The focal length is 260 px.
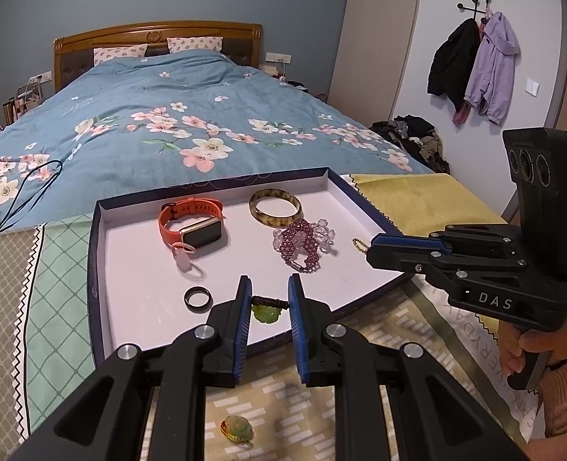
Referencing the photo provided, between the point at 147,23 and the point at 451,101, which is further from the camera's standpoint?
the point at 147,23

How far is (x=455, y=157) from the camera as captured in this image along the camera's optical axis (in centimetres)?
141.8

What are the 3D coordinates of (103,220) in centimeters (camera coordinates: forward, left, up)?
(22.5, 19.2, 0.8)

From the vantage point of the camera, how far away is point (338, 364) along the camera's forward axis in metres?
0.07

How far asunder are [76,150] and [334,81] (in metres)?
2.60

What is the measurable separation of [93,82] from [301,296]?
175.4 cm

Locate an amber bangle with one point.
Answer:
(275, 207)

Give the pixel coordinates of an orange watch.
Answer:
[193,224]

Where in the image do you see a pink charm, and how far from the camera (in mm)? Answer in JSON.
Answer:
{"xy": [183, 256], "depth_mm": 216}

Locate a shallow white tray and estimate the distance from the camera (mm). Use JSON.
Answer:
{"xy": [133, 282], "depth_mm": 193}

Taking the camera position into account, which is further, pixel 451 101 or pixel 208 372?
pixel 451 101

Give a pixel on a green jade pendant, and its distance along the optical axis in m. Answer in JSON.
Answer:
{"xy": [265, 314], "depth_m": 0.127}

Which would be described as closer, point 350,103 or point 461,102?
point 461,102

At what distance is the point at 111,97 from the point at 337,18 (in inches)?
93.47

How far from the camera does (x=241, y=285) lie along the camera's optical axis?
116mm

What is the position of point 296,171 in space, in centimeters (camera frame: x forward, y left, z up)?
(33.1, -1.7, 7.8)

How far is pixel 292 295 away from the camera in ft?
0.36

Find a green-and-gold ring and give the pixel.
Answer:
[237, 430]

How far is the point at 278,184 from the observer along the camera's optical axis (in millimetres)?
325

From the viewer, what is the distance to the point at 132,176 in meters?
0.41

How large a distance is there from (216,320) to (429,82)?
194.0 centimetres

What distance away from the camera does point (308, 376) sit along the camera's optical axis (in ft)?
0.23

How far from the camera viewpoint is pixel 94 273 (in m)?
0.16
